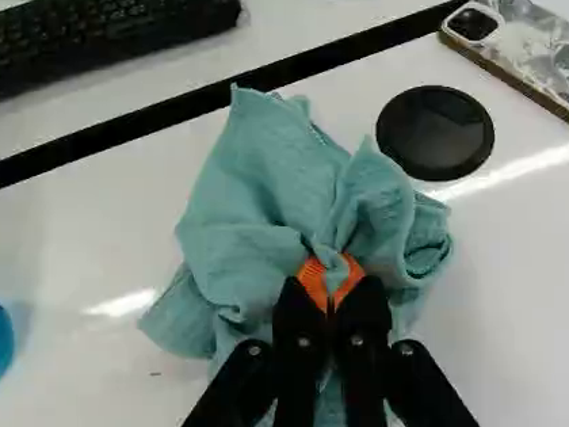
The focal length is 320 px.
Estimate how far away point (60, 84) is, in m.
0.311
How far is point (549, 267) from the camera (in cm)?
20.8
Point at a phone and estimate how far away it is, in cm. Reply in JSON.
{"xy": [549, 56], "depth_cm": 26.0}
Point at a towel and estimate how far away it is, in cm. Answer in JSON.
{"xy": [255, 185], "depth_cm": 16.5}
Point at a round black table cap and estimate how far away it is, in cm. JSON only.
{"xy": [434, 132], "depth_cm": 25.2}
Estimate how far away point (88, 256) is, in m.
0.242
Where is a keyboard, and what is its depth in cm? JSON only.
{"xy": [60, 27], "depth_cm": 30.0}
